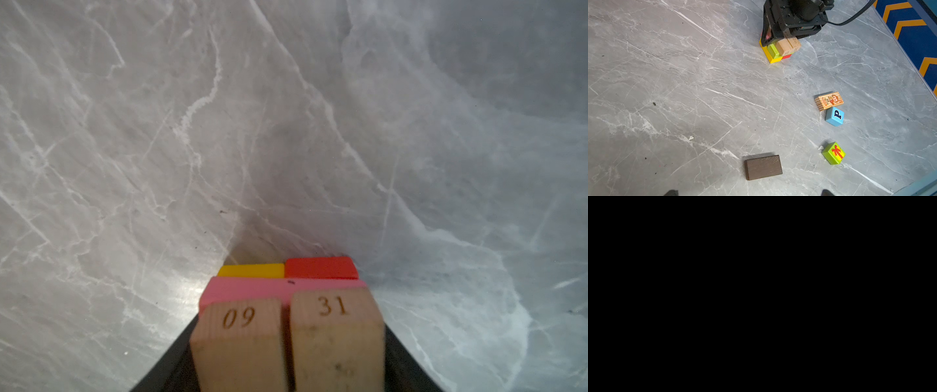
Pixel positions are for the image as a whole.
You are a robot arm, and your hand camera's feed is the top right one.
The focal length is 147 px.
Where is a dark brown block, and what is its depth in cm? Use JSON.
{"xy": [763, 167], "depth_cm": 24.1}
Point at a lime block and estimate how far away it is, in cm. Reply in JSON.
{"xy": [772, 50], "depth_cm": 31.7}
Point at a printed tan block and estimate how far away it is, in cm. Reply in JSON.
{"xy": [829, 101], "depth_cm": 32.3}
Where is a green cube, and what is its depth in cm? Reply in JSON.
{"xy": [833, 152], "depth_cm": 27.6}
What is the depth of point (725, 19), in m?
0.354
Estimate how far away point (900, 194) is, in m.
0.306
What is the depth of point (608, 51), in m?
0.259
